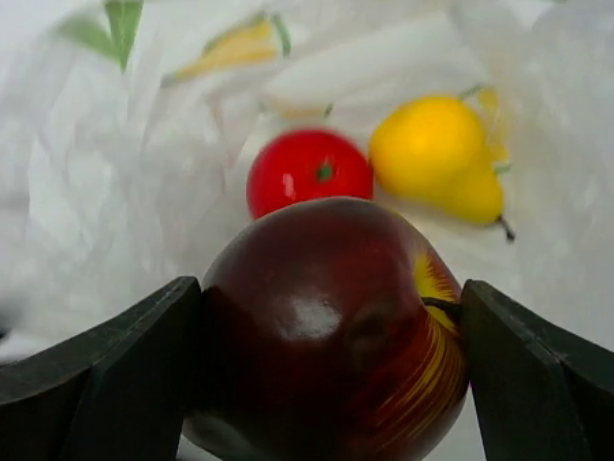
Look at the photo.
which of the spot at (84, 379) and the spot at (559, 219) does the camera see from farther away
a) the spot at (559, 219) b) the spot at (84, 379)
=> a
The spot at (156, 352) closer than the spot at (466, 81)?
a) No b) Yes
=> b
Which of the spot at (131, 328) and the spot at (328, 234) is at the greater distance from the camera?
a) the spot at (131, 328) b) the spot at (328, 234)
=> b
